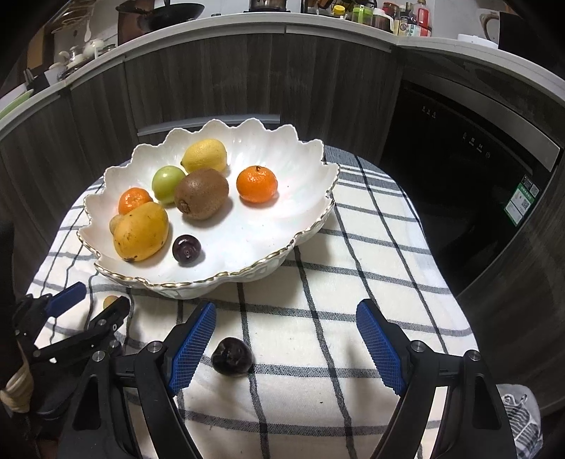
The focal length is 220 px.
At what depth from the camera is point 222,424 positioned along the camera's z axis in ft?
0.36

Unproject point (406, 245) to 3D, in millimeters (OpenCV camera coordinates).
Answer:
(145, 3, 232)

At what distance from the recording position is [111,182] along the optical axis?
205 mm

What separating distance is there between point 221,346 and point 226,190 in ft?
0.52

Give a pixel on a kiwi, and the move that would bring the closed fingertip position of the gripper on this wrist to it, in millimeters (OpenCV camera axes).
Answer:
(201,193), offset (-85, -86, 73)

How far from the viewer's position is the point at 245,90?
23.44 inches

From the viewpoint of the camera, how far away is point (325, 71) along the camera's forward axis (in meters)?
0.54

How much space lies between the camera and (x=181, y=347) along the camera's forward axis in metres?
0.07

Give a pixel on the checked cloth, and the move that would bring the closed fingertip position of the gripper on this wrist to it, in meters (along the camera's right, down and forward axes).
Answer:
(317,317), offset (0.026, 0.026, 0.045)

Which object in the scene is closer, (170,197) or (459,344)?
(459,344)

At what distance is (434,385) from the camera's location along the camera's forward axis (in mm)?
49

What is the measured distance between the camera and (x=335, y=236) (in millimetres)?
236

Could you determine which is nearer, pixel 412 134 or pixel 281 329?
pixel 281 329

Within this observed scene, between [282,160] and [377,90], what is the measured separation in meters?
0.61

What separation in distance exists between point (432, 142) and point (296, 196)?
47.8 centimetres

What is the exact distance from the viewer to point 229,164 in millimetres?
298

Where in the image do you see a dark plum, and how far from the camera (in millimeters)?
[232, 356], 130 millimeters

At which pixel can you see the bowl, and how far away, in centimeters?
(304, 233), 15.4 centimeters

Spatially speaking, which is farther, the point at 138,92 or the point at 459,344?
the point at 138,92

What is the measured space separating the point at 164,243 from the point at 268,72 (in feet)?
2.15

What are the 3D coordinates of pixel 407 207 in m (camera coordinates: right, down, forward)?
(0.178, -0.052, 0.281)

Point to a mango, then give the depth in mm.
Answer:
(141, 231), 165 mm
